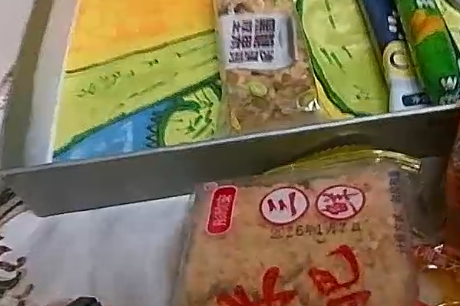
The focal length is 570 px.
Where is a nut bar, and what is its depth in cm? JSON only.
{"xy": [257, 31], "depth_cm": 23.5}
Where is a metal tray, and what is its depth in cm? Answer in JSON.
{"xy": [209, 163], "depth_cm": 21.1}
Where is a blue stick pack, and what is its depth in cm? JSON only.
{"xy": [373, 1], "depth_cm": 27.2}
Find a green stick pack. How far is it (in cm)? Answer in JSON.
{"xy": [420, 9], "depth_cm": 23.8}
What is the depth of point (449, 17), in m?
0.274
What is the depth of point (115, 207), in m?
0.224
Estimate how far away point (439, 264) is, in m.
0.184
